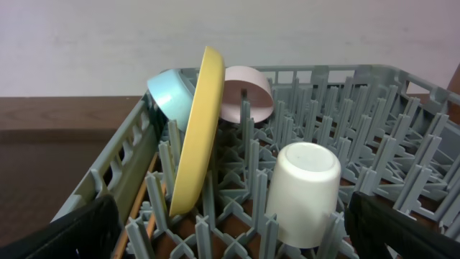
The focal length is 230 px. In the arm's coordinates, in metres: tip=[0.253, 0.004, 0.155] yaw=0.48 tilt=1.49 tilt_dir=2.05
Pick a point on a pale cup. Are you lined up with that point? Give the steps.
Pale cup: pixel (302, 191)
Spot straight below the gripper: below the picture
Offset right in the picture: about 0.062 m
Offset up in the picture: about 0.085 m
Picture right, in the arm's axes = (cos(yaw), sin(yaw)) = (cos(0.48), sin(0.48)) = (0.887, 0.462)
Picture up, in the arm's axes = (-sin(yaw), cos(yaw)) = (-0.462, 0.887)
Move = offset right * picture right + offset up * picture up = 0.062 * (0.887, 0.462) + 0.085 * (-0.462, 0.887) = (0.016, 0.104) m
New position = tip + move = (0.253, 0.004) + (0.016, 0.104) = (0.269, 0.108) m
Length of the move = sqrt(0.016^2 + 0.104^2) = 0.105 m
Lined up (within 0.02 m)? 0.105 >= 0.02, so no
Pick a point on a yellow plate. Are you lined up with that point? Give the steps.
Yellow plate: pixel (198, 129)
Spot straight below the gripper: below the picture
Offset right in the picture: about -0.024 m
Offset up in the picture: about 0.093 m
Picture right, in the arm's axes = (cos(yaw), sin(yaw)) = (cos(0.48), sin(0.48)) = (0.887, 0.462)
Picture up, in the arm's axes = (-sin(yaw), cos(yaw)) = (-0.462, 0.887)
Move = offset right * picture right + offset up * picture up = -0.024 * (0.887, 0.462) + 0.093 * (-0.462, 0.887) = (-0.064, 0.071) m
New position = tip + move = (0.253, 0.004) + (-0.064, 0.071) = (0.189, 0.075) m
Length of the move = sqrt((-0.064)^2 + 0.071^2) = 0.096 m
Lined up (within 0.02 m)? 0.096 >= 0.02, so no
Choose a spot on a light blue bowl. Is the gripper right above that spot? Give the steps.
Light blue bowl: pixel (169, 91)
Spot straight below the gripper: below the picture
Offset right in the picture: about -0.089 m
Offset up in the picture: about 0.262 m
Picture right, in the arm's axes = (cos(yaw), sin(yaw)) = (cos(0.48), sin(0.48)) = (0.887, 0.462)
Picture up, in the arm's axes = (-sin(yaw), cos(yaw)) = (-0.462, 0.887)
Move = offset right * picture right + offset up * picture up = -0.089 * (0.887, 0.462) + 0.262 * (-0.462, 0.887) = (-0.200, 0.191) m
New position = tip + move = (0.253, 0.004) + (-0.200, 0.191) = (0.053, 0.195) m
Length of the move = sqrt((-0.200)^2 + 0.191^2) = 0.277 m
Lined up (within 0.02 m)? 0.277 >= 0.02, so no
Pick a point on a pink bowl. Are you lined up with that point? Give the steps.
Pink bowl: pixel (247, 93)
Spot straight below the gripper: below the picture
Offset right in the picture: about 0.030 m
Offset up in the picture: about 0.309 m
Picture right, in the arm's axes = (cos(yaw), sin(yaw)) = (cos(0.48), sin(0.48)) = (0.887, 0.462)
Picture up, in the arm's axes = (-sin(yaw), cos(yaw)) = (-0.462, 0.887)
Move = offset right * picture right + offset up * picture up = 0.030 * (0.887, 0.462) + 0.309 * (-0.462, 0.887) = (-0.116, 0.288) m
New position = tip + move = (0.253, 0.004) + (-0.116, 0.288) = (0.137, 0.292) m
Length of the move = sqrt((-0.116)^2 + 0.288^2) = 0.310 m
Lined up (within 0.02 m)? 0.310 >= 0.02, so no
